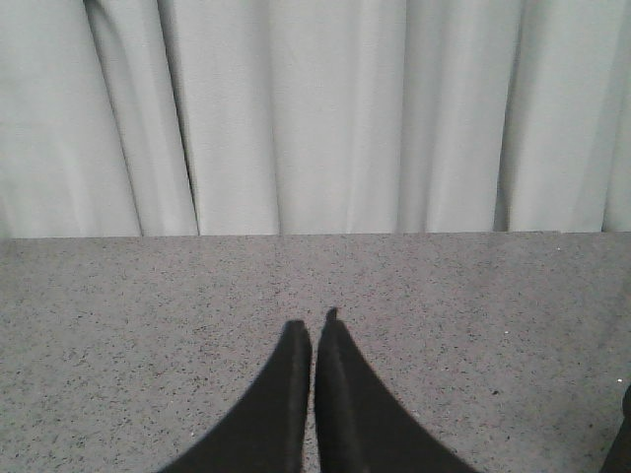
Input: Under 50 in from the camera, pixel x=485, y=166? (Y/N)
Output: Y
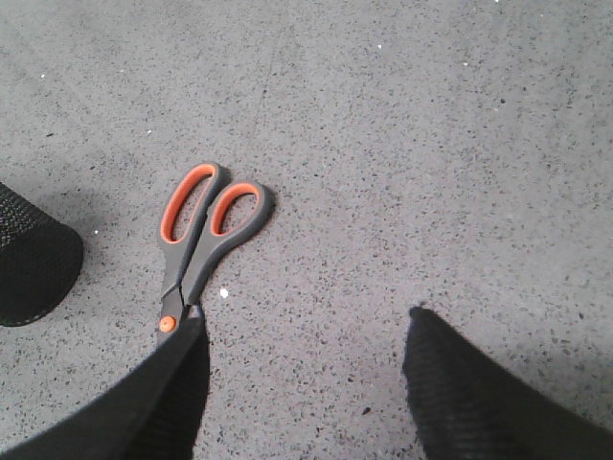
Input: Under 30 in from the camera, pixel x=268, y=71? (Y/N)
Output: Y
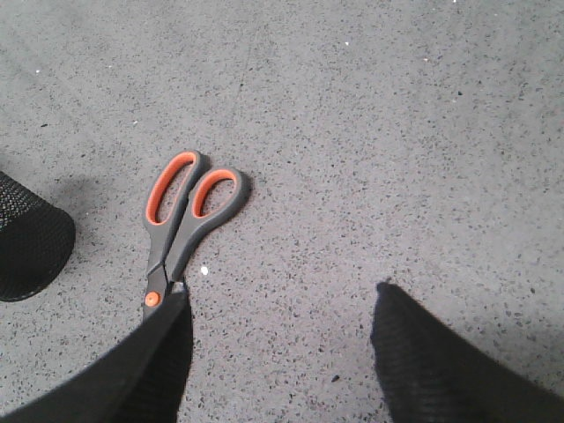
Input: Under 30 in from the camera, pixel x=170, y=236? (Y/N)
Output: Y
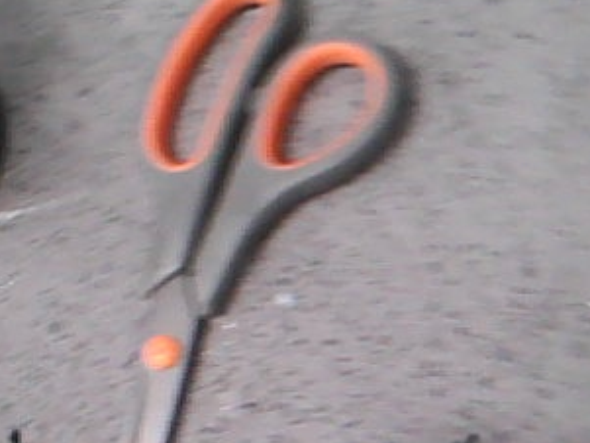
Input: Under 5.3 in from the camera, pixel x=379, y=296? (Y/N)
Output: N
